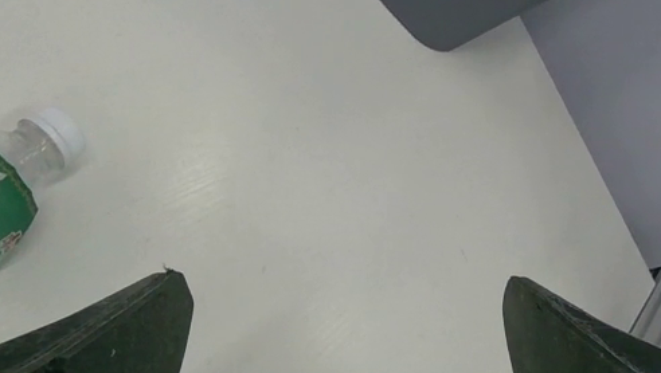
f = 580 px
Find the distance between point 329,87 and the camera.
I'd say 48.7 cm.

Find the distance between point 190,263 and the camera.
I'd say 37.1 cm.

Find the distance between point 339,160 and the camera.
I'd say 46.9 cm.

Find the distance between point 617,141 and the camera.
I'd say 74.2 cm.

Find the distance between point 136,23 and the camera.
I'd say 40.1 cm.

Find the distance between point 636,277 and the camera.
I'd say 70.2 cm.

